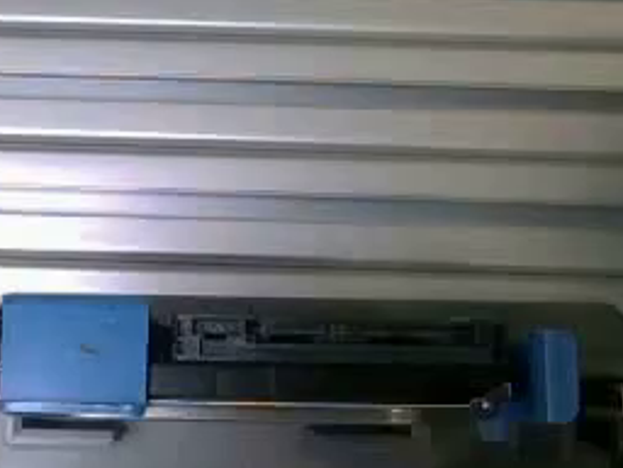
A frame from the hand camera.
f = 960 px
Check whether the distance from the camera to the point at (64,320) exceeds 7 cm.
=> yes
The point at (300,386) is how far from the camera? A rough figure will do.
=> 17 cm
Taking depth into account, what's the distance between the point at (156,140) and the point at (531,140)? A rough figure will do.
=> 13 cm
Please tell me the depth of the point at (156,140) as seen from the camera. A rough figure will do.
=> 34 cm
